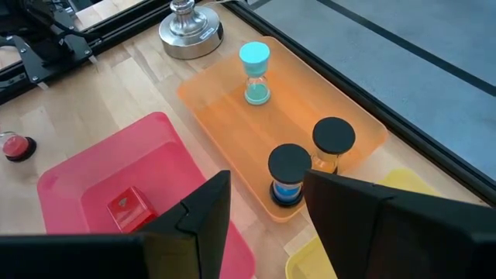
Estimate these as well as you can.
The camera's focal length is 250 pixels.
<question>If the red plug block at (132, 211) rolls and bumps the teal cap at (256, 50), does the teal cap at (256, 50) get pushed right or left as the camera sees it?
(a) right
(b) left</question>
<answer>a</answer>
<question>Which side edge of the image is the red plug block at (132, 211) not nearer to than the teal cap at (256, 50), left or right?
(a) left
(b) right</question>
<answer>b</answer>
